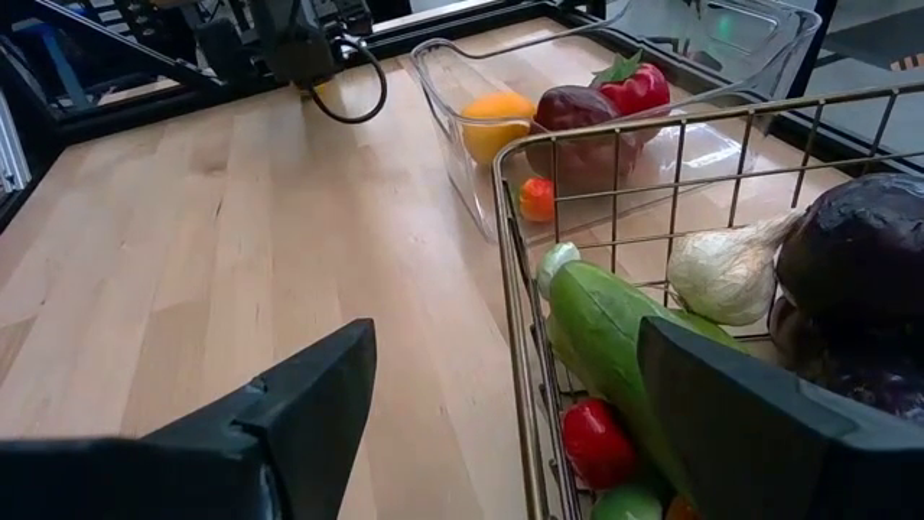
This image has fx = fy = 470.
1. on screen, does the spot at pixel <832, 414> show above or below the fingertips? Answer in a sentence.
The spot at pixel <832, 414> appears below the fingertips in the photo.
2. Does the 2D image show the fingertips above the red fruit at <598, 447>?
Yes.
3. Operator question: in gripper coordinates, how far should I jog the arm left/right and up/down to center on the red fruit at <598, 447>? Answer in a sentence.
Move the gripper 4.2 cm right and 7.4 cm down.
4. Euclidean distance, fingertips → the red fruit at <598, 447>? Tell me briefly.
roughly 9.6 cm
